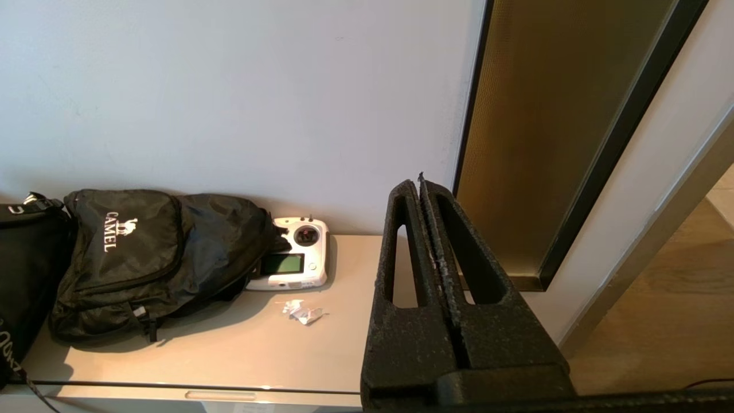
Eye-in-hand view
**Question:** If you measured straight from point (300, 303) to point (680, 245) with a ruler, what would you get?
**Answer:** Roughly 1989 mm.

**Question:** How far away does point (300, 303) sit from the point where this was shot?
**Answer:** Roughly 697 mm.

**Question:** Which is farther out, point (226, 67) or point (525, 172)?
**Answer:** Point (525, 172).

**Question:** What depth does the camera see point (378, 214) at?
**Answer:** Roughly 792 mm.

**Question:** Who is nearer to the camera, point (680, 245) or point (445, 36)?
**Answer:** Point (445, 36).

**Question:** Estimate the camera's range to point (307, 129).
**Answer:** Roughly 643 mm.

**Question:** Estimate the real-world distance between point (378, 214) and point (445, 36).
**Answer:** Roughly 385 mm.

